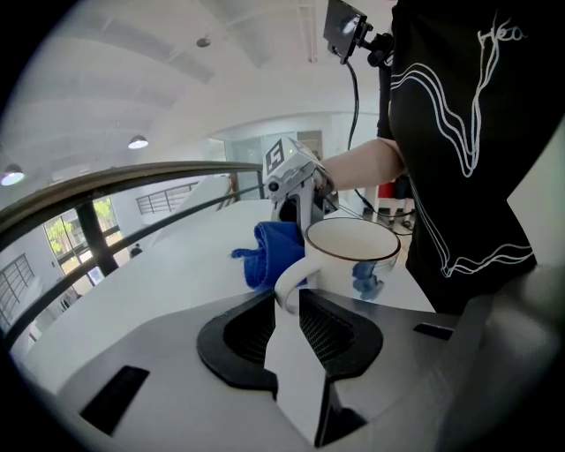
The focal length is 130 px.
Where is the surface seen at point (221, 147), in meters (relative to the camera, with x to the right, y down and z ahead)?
(-2.559, -3.048, 4.494)

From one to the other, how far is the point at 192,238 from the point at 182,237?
1.95 inches

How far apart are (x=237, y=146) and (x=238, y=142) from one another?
0.151m

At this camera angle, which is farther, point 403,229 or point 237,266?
point 403,229

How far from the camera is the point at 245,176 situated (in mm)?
4429

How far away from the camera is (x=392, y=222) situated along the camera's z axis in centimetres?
218.0

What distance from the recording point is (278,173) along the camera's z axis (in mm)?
202

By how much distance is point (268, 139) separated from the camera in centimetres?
463.9

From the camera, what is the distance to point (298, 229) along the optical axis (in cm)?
15.3

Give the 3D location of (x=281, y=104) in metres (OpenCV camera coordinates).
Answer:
(-0.126, -2.824, 2.482)

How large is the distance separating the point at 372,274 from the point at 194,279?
0.264 meters

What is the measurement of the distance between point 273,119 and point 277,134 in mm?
1921

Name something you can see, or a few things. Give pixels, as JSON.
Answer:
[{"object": "mug", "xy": [352, 256]}]

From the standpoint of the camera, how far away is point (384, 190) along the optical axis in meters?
2.121

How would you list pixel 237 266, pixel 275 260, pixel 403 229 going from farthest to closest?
pixel 403 229 → pixel 237 266 → pixel 275 260

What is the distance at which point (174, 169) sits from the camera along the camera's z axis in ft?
1.572

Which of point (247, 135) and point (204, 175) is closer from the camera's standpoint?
point (204, 175)

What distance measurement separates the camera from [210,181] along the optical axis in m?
2.683
